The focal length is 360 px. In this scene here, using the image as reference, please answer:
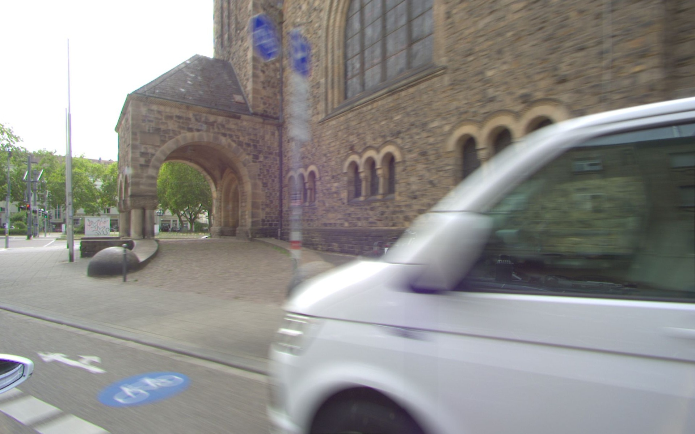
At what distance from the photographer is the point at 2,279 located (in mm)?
9092

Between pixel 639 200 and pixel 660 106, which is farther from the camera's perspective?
pixel 639 200

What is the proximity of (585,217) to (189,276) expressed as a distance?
9.87 m

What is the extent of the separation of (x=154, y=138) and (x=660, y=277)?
700 inches

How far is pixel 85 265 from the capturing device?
11.7m

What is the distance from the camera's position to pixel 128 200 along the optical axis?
59.2ft

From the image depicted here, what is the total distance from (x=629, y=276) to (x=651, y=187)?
0.59 metres

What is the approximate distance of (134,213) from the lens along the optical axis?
15586 mm

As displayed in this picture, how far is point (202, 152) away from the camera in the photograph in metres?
20.4

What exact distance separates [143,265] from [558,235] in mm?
11916

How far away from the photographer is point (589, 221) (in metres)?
1.27

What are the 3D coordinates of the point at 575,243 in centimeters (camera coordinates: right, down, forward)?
(81, 7, 127)

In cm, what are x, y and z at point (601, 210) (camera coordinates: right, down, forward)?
(88, -4, 123)

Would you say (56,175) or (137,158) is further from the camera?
(56,175)

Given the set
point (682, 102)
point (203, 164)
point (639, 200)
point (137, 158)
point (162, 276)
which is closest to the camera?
point (682, 102)

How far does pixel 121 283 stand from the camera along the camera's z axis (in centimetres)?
876

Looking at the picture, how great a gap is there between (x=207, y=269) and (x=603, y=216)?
10522 mm

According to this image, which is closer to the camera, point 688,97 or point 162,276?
point 688,97

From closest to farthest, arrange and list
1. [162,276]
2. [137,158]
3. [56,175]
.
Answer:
[162,276]
[137,158]
[56,175]

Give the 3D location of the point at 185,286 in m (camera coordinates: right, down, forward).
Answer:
(-3.83, 1.43, 8.40)

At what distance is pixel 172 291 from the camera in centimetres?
789

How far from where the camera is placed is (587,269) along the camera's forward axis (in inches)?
102

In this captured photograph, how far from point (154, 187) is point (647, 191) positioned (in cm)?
1726
